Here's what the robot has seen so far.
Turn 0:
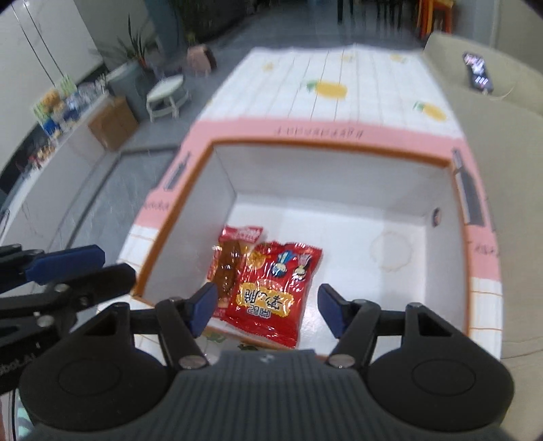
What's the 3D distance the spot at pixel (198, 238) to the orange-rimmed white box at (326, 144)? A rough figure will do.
approximately 18 centimetres
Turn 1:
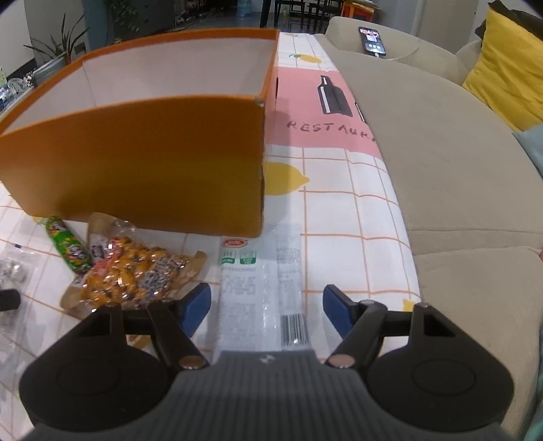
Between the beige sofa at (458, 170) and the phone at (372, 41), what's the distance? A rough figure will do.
approximately 63 centimetres
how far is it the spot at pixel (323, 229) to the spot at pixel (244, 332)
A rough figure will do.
approximately 11 centimetres
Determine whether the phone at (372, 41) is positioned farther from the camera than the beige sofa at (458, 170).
yes
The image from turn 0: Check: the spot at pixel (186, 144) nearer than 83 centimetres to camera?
yes
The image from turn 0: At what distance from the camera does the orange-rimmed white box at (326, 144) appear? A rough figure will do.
approximately 25 centimetres
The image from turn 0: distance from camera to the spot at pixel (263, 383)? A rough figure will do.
approximately 5 centimetres
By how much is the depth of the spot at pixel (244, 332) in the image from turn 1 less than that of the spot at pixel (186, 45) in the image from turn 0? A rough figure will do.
207 centimetres
